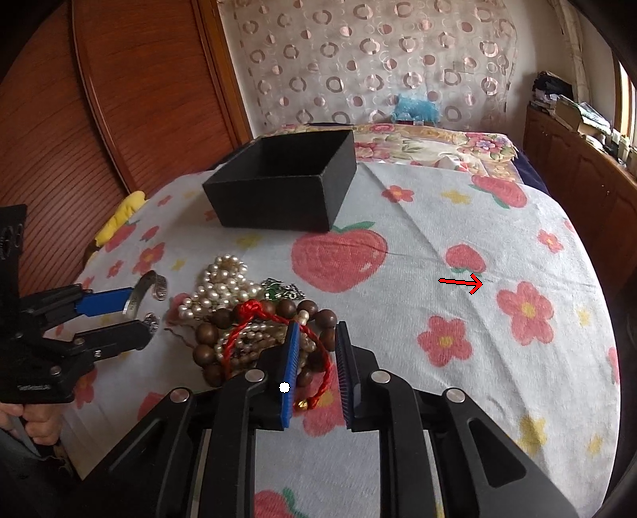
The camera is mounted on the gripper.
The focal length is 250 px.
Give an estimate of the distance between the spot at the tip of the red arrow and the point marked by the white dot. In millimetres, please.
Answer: 155 mm
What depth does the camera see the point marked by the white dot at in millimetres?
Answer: 72 mm
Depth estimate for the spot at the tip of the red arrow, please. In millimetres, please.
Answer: 151 mm
